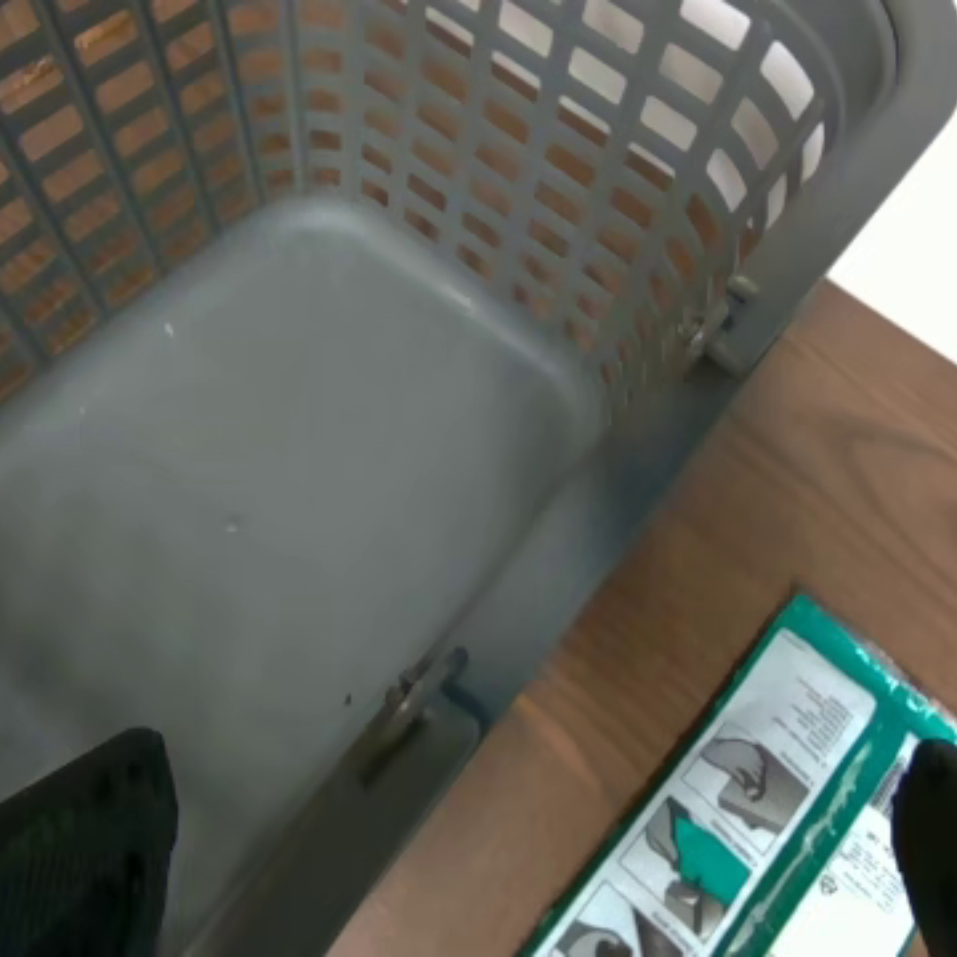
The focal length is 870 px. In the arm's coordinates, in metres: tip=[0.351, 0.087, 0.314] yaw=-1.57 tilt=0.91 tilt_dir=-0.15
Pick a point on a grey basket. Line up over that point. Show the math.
Grey basket: at (554, 190)
Going straight down, the gripper lands at: (404, 863)
Offset right in the image ≈ 0.042 m
Offset up in the image ≈ 0.280 m
Image right, in the arm's axes = (cos(yaw), sin(yaw)) = (cos(-1.57), sin(-1.57)) = (0.001, -1.000)
Image up, in the arm's axes = (-sin(yaw), cos(yaw)) = (1.000, 0.001)
Move = offset right × image right + offset up × image up = 0.042 × (0.001, -1.000) + 0.280 × (1.000, 0.001) = (0.280, -0.042) m
Target = tip + move = (0.351, 0.087) + (0.280, -0.042) = (0.631, 0.045) m
Length of the move = √(0.280² + (-0.042)²) = 0.283 m
Lined up before moving (within 0.02 m)? 0.283 ≥ 0.02, so no
